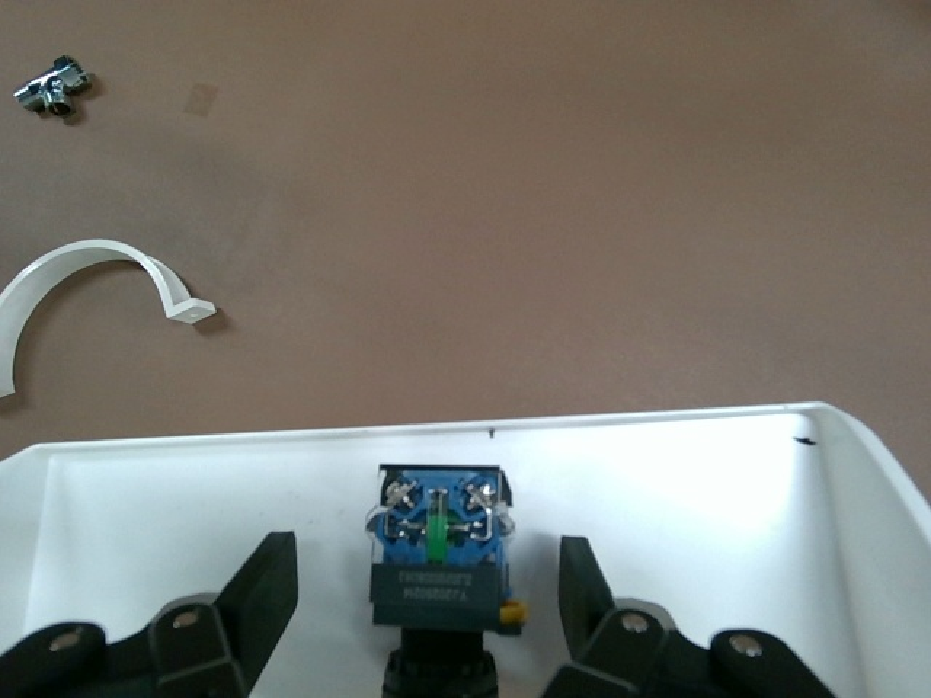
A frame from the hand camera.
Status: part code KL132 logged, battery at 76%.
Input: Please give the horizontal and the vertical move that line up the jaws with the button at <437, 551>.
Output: 0.2 centimetres right, 1.0 centimetres up
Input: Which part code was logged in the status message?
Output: The logged part code is KL132.
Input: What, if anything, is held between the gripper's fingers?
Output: Nothing; the fingers are open
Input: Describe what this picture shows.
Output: A gripper's two black fingers reach over a white plastic bin with a blue and black electrical switch part in it, while a shiny metal pipe fitting and a curved white bracket lie on the brown surface beyond.
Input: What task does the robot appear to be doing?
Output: Sorting parts into a bin
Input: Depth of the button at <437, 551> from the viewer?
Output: 14.4 centimetres
